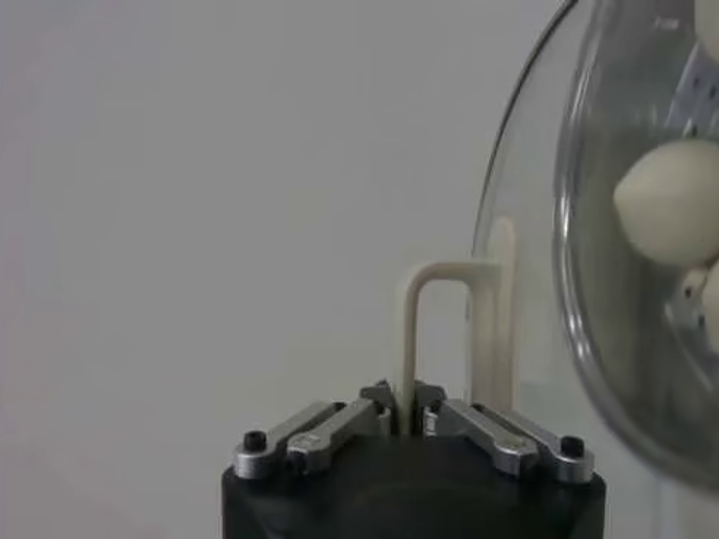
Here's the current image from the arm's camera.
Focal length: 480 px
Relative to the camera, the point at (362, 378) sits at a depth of 54.4 cm.
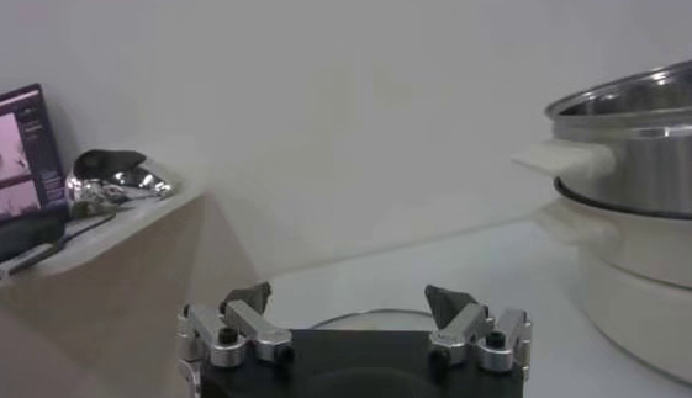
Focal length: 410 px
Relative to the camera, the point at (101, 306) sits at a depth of 85.5 cm.
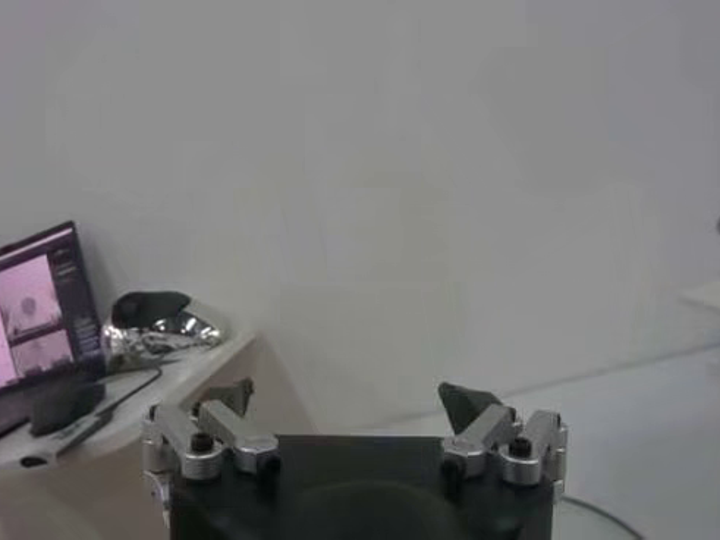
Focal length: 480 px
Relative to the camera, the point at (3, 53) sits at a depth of 75.7 cm.
